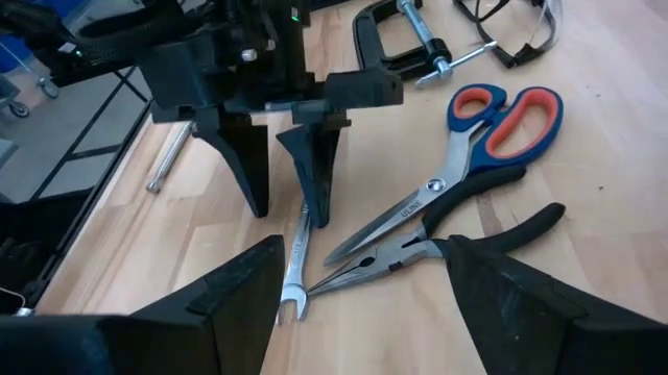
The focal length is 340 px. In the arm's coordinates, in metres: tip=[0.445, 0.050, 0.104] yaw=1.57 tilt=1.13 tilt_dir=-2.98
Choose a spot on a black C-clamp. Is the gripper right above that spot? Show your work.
Black C-clamp: at (402, 38)
Going straight down, the gripper lands at: (414, 343)
Gap right in the image ≈ 0.037 m, ignoring height (the point only appears left of the landing spot because of the viewpoint)
Gap up in the image ≈ 0.299 m
Image right, in the arm's axes = (cos(yaw), sin(yaw)) = (cos(1.57), sin(1.57)) = (0.001, 1.000)
Image up, in the arm's axes = (-sin(yaw), cos(yaw)) = (-1.000, 0.001)
Move = gap right * image right + gap up * image up = 0.037 * (0.001, 1.000) + 0.299 * (-1.000, 0.001) = (-0.299, 0.037) m
Goal = tip + move = (0.445, 0.050) + (-0.299, 0.037) = (0.146, 0.087) m
Distance to move = sqrt((-0.299)^2 + 0.037^2) = 0.301 m
Lined up (within 0.02 m)? 0.301 >= 0.02, so no
